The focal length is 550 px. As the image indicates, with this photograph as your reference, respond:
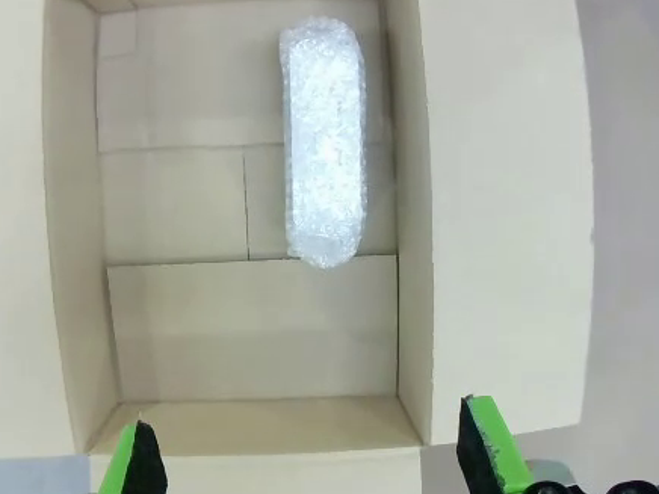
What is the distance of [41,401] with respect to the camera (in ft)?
1.112

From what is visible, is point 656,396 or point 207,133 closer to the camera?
point 207,133

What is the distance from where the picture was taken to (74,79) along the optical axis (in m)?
0.373

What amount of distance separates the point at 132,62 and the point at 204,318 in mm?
225

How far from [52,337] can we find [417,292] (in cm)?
26.0

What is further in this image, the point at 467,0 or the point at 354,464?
the point at 354,464

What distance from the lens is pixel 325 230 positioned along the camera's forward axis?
0.367 meters

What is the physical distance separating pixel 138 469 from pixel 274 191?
0.338 meters

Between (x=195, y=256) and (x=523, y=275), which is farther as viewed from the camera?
(x=195, y=256)

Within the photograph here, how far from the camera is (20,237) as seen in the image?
325 millimetres

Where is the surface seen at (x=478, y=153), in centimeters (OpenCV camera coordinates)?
(9.7, -6.1, 34.3)

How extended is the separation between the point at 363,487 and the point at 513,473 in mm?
283

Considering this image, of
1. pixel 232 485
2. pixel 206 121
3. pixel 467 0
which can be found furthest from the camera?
pixel 206 121

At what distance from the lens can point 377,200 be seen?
17.54 inches

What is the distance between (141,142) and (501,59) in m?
0.286

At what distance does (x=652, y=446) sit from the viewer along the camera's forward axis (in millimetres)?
499

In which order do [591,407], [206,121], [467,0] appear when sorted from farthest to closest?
[591,407] > [206,121] > [467,0]

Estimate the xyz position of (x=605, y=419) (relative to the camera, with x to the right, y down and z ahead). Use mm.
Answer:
(284, 170, 489)

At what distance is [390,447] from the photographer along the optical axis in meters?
0.371

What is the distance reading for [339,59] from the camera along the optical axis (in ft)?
1.155

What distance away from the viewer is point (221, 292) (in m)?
0.444

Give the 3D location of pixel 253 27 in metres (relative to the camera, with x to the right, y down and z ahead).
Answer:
(-0.060, -0.181, 0.424)

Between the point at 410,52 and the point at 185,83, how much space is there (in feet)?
0.608
